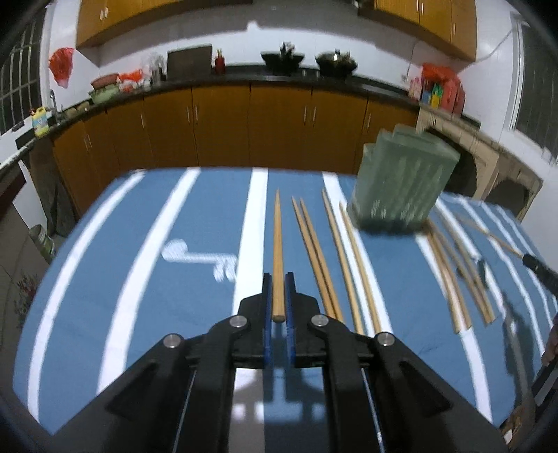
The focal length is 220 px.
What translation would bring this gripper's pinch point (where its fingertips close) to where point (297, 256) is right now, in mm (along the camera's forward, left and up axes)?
(121, -23, 1)

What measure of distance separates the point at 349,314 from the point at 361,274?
0.056 m

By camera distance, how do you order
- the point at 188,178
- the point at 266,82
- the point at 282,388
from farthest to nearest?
the point at 266,82, the point at 188,178, the point at 282,388

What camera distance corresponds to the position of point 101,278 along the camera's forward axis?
0.193 meters

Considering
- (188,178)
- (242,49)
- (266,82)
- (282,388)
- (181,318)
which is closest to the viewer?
(282,388)

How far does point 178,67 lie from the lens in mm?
1303

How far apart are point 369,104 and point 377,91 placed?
0.444 ft

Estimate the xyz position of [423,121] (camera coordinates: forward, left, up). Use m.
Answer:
(1.065, -0.980, 0.714)

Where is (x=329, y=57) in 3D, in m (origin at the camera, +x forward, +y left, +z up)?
(1.116, -0.359, 1.186)

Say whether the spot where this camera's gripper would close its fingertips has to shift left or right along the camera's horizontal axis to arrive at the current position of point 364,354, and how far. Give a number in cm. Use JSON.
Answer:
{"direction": "right", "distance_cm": 3.4}

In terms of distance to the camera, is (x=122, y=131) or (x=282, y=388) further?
(x=122, y=131)

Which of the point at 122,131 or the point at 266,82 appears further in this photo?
the point at 122,131

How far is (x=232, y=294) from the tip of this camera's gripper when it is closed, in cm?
9.5

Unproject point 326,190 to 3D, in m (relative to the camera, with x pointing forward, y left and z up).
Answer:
(0.362, -0.083, 0.064)

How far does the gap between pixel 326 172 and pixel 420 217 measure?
4.275ft

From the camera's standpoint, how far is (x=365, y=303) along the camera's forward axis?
205 mm

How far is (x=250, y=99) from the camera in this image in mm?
1151

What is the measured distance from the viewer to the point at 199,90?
1077 mm

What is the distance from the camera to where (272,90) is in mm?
1116

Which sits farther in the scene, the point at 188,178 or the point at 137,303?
the point at 188,178

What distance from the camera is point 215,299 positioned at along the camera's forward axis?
0.199 m

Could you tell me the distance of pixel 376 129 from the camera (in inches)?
49.56

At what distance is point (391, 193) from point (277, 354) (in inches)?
9.08

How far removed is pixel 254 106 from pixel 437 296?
4.387 feet

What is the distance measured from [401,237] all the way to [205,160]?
4.711ft

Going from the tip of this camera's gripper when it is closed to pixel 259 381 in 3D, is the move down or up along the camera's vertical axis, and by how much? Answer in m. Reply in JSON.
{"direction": "down", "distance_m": 0.092}

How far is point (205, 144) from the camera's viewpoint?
134.1cm
